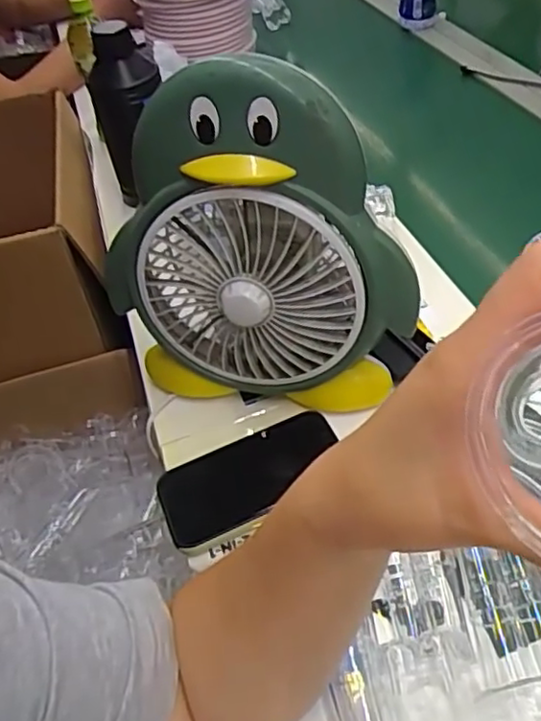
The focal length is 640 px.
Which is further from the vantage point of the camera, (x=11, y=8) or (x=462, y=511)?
(x=11, y=8)

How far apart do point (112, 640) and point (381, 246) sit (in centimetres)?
30.8

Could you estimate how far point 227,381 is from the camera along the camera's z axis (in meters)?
0.570

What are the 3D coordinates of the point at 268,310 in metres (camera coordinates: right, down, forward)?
(-0.002, -0.040, 0.496)

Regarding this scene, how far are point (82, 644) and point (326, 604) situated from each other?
126 millimetres

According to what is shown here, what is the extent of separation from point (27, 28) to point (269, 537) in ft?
4.918

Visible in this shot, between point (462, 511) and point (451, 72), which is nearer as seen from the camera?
point (462, 511)

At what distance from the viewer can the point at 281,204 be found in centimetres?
44.4

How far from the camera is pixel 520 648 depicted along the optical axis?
0.427m

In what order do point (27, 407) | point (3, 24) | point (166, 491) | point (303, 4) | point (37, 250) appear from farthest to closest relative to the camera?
point (3, 24)
point (303, 4)
point (27, 407)
point (37, 250)
point (166, 491)

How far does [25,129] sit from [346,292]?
740 millimetres

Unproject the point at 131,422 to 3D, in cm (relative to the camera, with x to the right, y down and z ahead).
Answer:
(-18.2, 7.9, 86.8)

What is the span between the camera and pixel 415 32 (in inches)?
46.64

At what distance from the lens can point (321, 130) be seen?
412 mm

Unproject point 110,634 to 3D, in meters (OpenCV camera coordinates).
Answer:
(-0.080, 0.136, 0.340)

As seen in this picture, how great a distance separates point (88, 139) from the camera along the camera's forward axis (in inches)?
40.02

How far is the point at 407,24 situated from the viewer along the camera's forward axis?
3.871 ft

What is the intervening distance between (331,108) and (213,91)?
7.9cm

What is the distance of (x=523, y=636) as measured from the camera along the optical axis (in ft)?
1.404

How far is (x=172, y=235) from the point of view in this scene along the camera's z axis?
18.63 inches

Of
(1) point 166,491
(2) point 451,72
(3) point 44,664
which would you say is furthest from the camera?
(2) point 451,72

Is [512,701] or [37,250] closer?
[512,701]

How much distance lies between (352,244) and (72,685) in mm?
319
